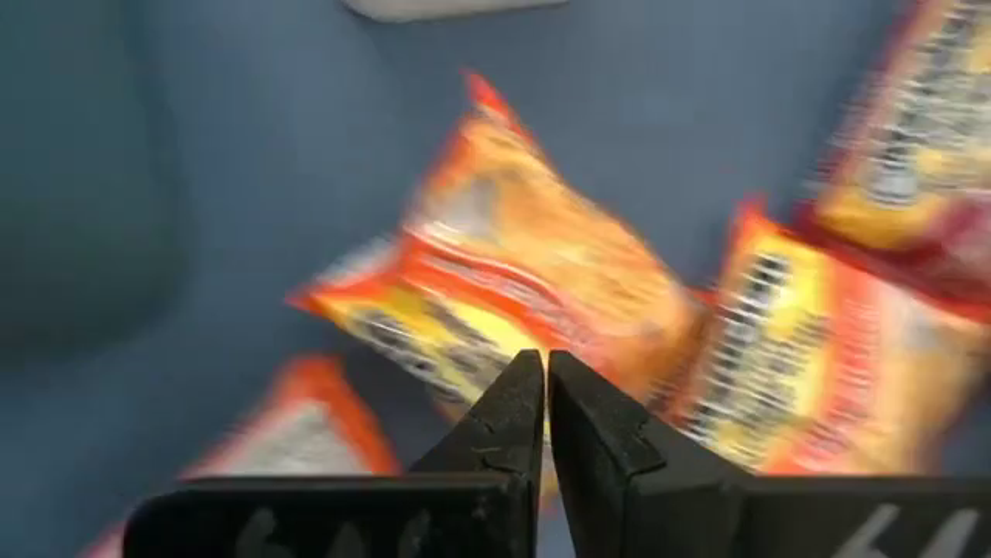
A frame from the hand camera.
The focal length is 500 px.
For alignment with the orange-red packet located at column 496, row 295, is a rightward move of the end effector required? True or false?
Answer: False
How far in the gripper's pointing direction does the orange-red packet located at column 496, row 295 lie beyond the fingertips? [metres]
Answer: 0.068
